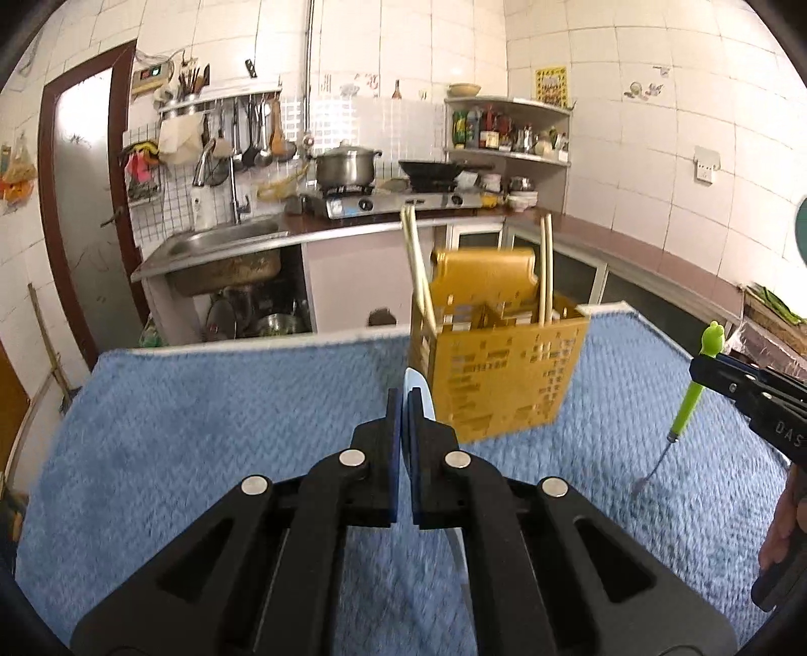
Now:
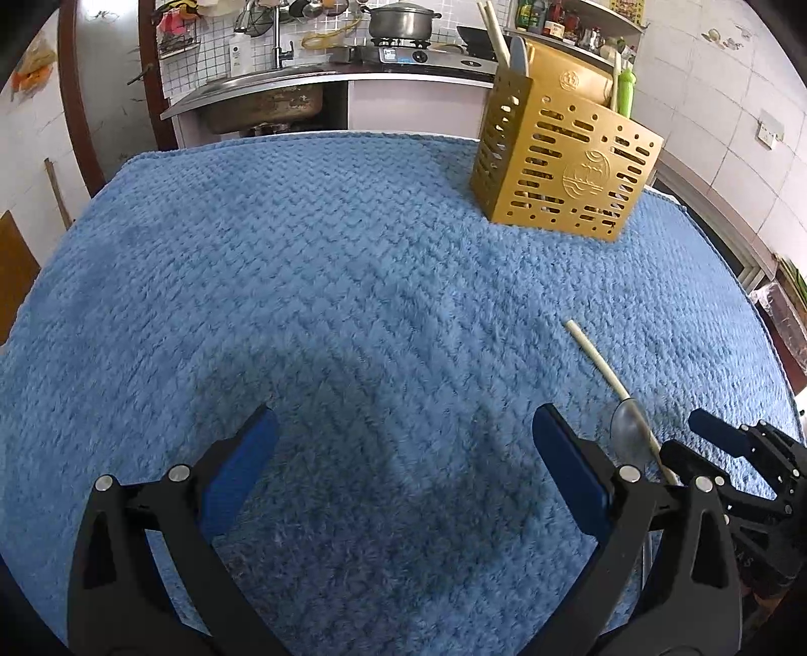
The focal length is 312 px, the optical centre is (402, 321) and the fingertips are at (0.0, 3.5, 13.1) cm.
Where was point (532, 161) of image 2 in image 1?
[452, 400]
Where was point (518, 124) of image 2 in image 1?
[432, 375]
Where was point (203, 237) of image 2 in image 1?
[184, 482]
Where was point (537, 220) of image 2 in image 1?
[469, 436]
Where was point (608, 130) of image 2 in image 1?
[525, 345]
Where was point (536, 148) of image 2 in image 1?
[454, 389]
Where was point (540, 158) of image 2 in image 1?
[460, 396]
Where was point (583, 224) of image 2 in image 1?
[517, 422]
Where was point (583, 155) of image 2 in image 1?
[503, 378]
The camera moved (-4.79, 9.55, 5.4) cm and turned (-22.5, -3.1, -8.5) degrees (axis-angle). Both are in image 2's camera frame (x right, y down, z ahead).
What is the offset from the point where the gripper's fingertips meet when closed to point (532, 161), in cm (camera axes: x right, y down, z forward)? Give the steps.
In image 1: (452, 400)
Lens distortion: too large to triangulate
Estimated depth: about 20.6 cm
Right of the camera: about 10.1 cm
Down from the camera: about -12.5 cm
Offset = (right, down, depth) - fingertips = (10.1, -12.5, 20.6) - (0.0, 3.5, 13.1) = (10.1, -16.0, 7.5) cm
Between the fingers? no
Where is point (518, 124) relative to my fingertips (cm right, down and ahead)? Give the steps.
In image 1: (432, 375)
Lens distortion: too large to triangulate
Estimated depth: about 18.2 cm
Right of the camera: about 8.4 cm
Down from the camera: about -14.3 cm
Offset = (right, down, depth) - fingertips = (8.4, -14.3, 18.2) - (0.0, 3.5, 13.1) = (8.4, -17.8, 5.1) cm
Between the fingers? no
